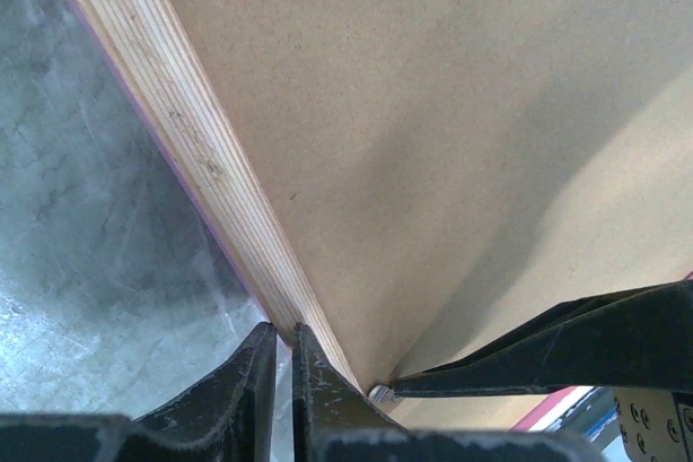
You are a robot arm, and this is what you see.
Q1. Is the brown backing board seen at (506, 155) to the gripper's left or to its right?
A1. right

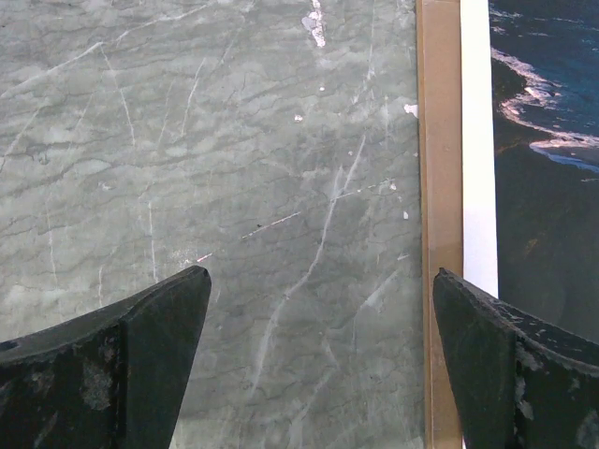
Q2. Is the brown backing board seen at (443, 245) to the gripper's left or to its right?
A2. right

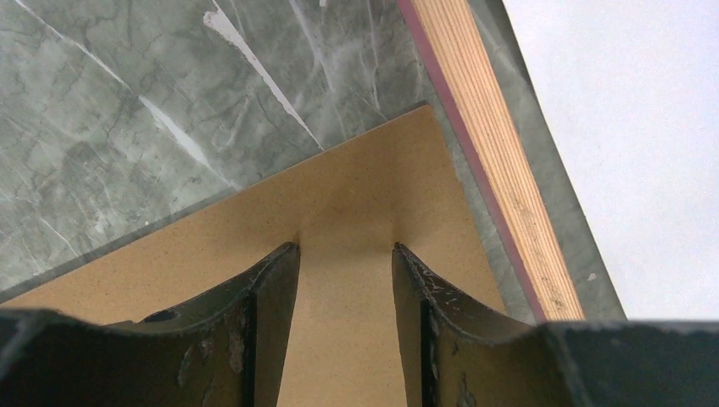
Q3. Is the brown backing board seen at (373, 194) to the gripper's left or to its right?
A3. right

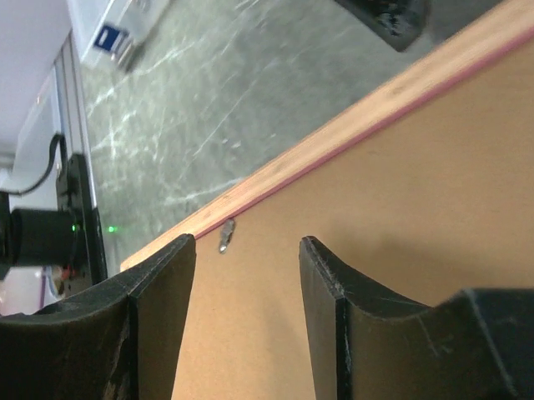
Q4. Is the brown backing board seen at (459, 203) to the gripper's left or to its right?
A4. right

